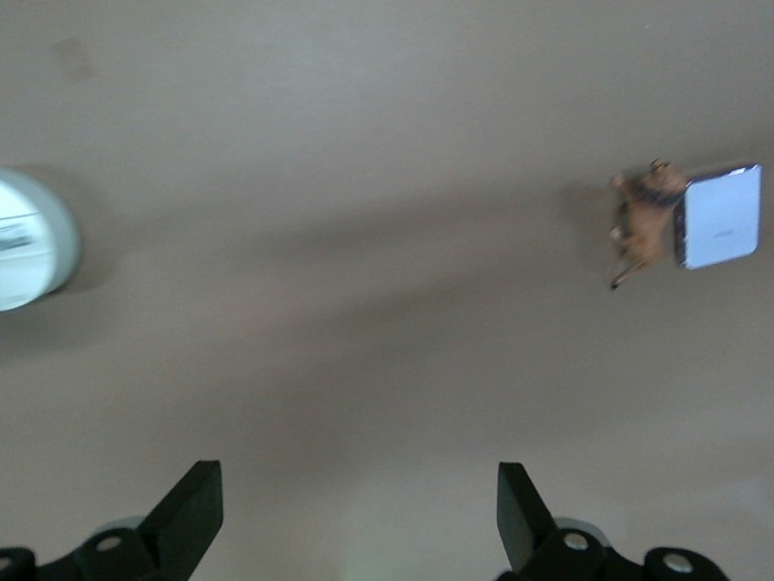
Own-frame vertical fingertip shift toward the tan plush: Up.
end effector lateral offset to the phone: Right 32 centimeters.
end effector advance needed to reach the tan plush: 29 centimeters.
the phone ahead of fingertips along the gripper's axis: 29 centimeters.
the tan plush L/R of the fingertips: Right.
